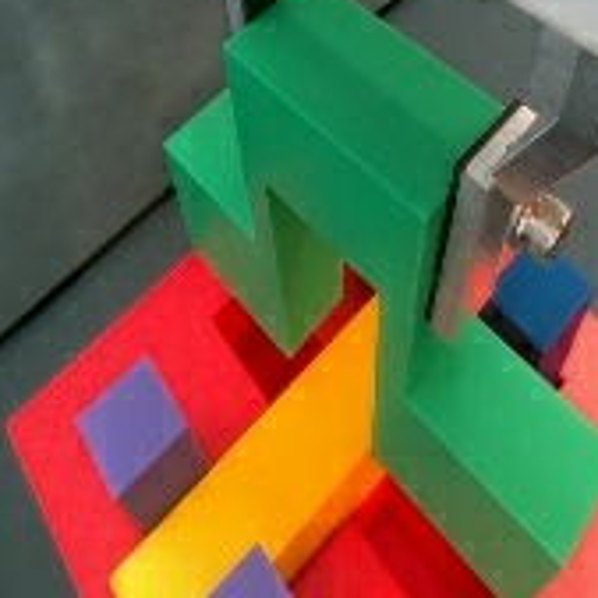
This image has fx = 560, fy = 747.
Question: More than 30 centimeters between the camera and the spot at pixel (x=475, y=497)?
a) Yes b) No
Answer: b

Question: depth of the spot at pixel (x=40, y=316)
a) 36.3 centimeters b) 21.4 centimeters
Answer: a

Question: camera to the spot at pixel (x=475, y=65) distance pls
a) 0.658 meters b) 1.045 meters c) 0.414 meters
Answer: c

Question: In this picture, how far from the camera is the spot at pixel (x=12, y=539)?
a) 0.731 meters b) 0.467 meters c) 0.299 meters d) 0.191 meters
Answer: c

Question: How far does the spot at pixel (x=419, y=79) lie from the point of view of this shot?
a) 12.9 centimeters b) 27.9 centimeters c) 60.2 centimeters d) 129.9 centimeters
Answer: a

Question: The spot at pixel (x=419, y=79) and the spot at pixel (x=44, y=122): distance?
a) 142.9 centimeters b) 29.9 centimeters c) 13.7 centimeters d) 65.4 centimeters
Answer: b

